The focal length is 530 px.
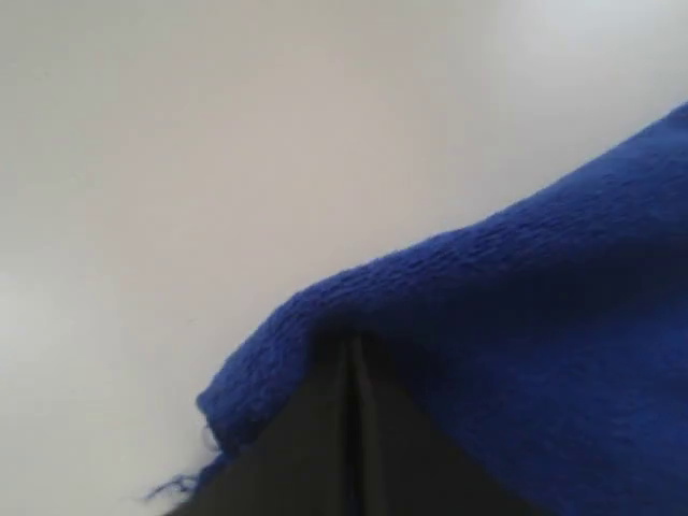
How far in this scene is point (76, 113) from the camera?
189 mm

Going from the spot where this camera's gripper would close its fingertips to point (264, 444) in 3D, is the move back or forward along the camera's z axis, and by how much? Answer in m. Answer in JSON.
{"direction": "back", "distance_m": 0.044}

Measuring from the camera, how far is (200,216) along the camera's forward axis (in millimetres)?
171

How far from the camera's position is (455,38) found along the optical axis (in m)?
0.18

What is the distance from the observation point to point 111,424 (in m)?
0.15

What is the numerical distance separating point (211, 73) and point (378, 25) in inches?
2.42

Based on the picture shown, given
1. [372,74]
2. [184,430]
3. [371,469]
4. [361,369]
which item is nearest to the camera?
[371,469]

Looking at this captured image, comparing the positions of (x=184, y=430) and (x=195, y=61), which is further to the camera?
(x=195, y=61)

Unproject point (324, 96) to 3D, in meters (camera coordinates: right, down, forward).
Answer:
(-0.006, -0.047, 0.180)

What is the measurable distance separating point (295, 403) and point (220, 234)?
9.1 centimetres

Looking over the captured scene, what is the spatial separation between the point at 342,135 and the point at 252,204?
1.46 inches

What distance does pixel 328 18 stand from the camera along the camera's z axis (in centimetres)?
19.0

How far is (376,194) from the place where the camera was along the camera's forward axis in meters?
0.17

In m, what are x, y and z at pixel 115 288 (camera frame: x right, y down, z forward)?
(-0.070, 0.017, 0.166)

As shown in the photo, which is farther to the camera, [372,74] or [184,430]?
[372,74]

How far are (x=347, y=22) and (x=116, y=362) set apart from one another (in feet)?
0.45

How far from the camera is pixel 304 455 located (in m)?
0.07

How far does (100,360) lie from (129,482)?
3.5cm

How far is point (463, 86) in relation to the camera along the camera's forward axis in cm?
17.5

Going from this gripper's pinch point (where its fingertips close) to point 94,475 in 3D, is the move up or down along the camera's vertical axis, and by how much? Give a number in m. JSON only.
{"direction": "down", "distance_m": 0.035}

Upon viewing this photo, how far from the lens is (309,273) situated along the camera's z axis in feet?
0.52

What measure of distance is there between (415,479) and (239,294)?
103 mm

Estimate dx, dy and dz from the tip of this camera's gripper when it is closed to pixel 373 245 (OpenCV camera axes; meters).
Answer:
(0.008, -0.028, 0.040)

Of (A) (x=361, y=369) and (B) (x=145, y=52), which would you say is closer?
(A) (x=361, y=369)

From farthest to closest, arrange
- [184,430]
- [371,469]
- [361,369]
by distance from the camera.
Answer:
[184,430], [361,369], [371,469]

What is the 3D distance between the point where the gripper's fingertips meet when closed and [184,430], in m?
0.06

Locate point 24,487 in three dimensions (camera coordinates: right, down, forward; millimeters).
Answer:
(-89, 71, 149)
